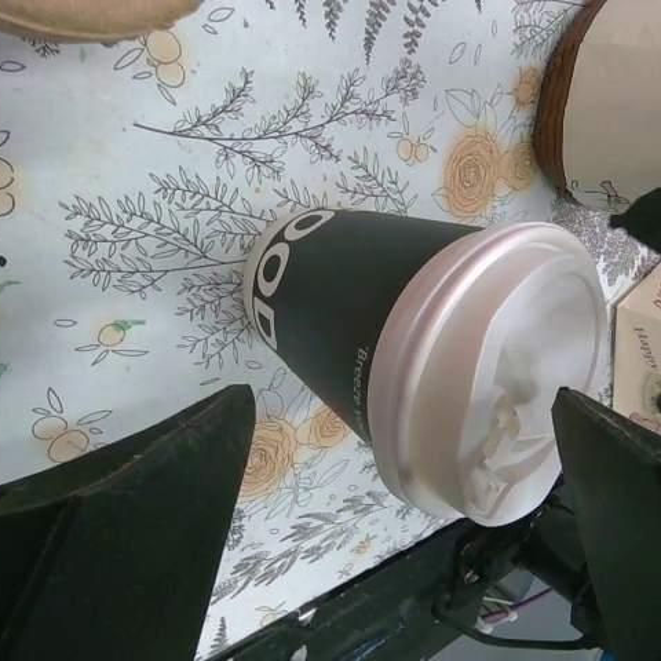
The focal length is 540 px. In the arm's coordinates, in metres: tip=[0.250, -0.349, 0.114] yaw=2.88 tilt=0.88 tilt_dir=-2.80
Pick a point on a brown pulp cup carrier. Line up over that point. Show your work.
Brown pulp cup carrier: at (57, 28)
Going straight down, the gripper lands at: (404, 400)
Error right in the picture ≈ -0.058 m
Error up in the picture ≈ 0.089 m
Picture right, in the arm's axes = (cos(yaw), sin(yaw)) = (cos(2.88), sin(2.88)) = (-0.966, 0.259)
Picture up, in the arm's axes = (-sin(yaw), cos(yaw)) = (-0.259, -0.966)
Move = error right · picture right + error up · picture up = -0.058 · (-0.966, 0.259) + 0.089 · (-0.259, -0.966) = (0.033, -0.101) m
New position = tip + move = (0.250, -0.349) + (0.033, -0.101) = (0.283, -0.450) m
Distance to move = √(0.033² + (-0.101)²) = 0.106 m
Lined up already (within 0.02 m)? 0.106 ≥ 0.02, so no
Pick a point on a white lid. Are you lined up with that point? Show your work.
White lid: at (497, 324)
Going straight down, the gripper lands at: (404, 400)
Error right in the picture ≈ 0.006 m
Error up in the picture ≈ 0.028 m
Picture right, in the arm's axes = (cos(yaw), sin(yaw)) = (cos(2.88), sin(2.88)) = (-0.966, 0.259)
Picture up, in the arm's axes = (-sin(yaw), cos(yaw)) = (-0.259, -0.966)
Move = error right · picture right + error up · picture up = 0.006 · (-0.966, 0.259) + 0.028 · (-0.259, -0.966) = (-0.013, -0.025) m
New position = tip + move = (0.250, -0.349) + (-0.013, -0.025) = (0.237, -0.374) m
Distance to move = √((-0.013)² + (-0.025)²) = 0.028 m
Lined up (within 0.02 m)? 0.028 ≥ 0.02, so no
